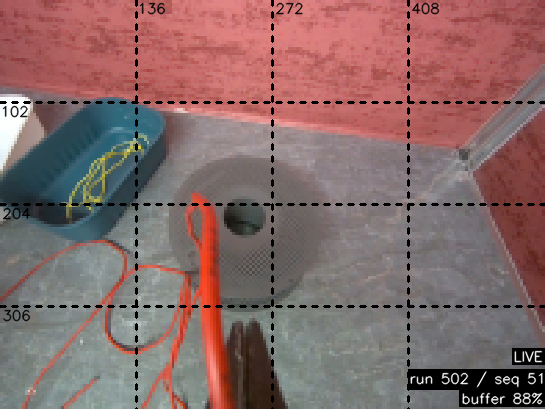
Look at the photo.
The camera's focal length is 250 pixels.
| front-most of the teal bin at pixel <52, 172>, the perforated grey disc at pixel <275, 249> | perforated grey disc |
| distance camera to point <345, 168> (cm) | 48.9 |
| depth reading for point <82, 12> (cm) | 39.7 |
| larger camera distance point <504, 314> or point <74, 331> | point <504, 314> |
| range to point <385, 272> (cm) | 38.9 |
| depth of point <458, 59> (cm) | 44.1 |
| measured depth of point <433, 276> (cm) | 39.6 |
